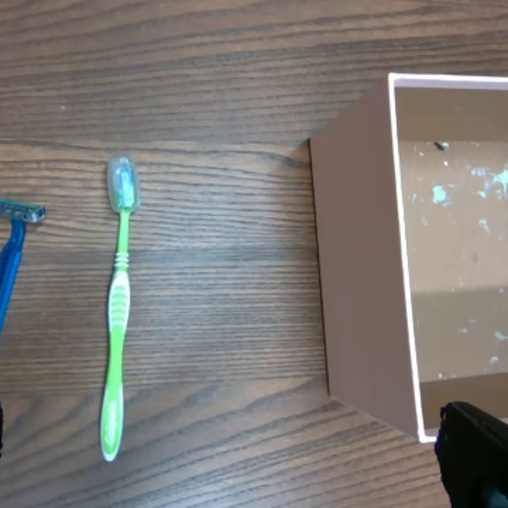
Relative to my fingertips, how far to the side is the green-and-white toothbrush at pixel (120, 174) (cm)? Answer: It comes to 5.9 cm to the left.
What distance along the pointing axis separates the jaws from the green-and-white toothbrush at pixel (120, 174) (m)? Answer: Approx. 0.202 m.
